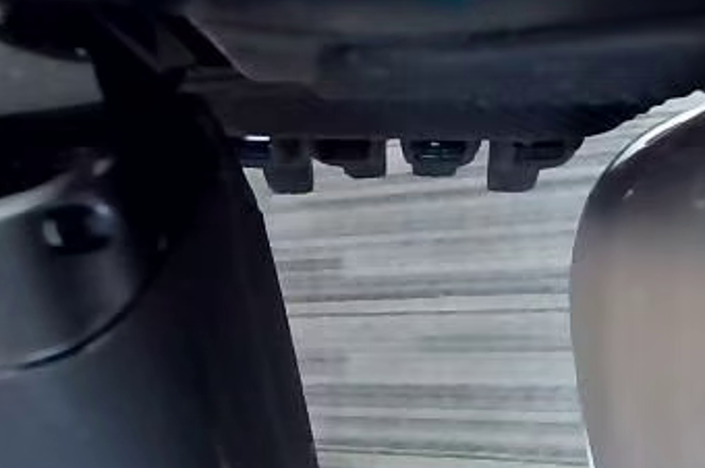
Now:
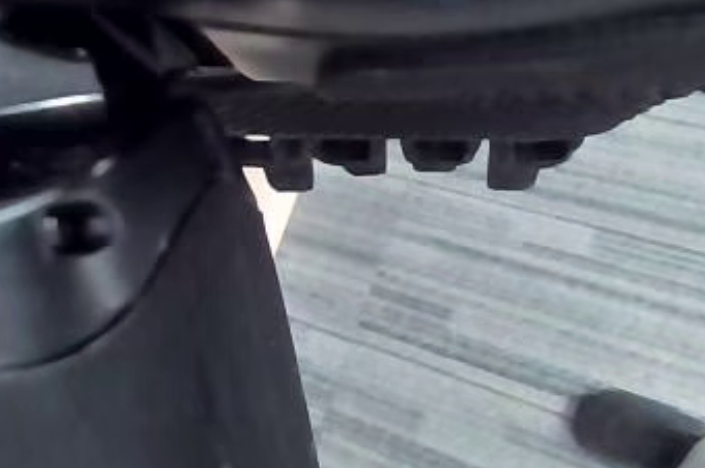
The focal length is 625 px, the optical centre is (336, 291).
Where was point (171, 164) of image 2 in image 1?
on the gripper
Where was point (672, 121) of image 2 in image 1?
hidden
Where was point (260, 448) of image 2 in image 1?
on the gripper
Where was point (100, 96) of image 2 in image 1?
on the gripper
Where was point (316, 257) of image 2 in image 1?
hidden
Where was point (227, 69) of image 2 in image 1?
on the gripper
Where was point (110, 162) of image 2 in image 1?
on the gripper
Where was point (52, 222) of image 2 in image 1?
on the gripper
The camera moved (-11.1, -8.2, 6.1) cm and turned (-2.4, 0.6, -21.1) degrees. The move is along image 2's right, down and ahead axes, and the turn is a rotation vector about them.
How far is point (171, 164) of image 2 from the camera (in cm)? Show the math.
In image 1: it moves with the camera, so can't triangulate
Depth by eye ≈ 5.5 cm
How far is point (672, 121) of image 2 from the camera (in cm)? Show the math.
In image 1: hidden, so can't triangulate
Depth by eye ≈ 58.6 cm
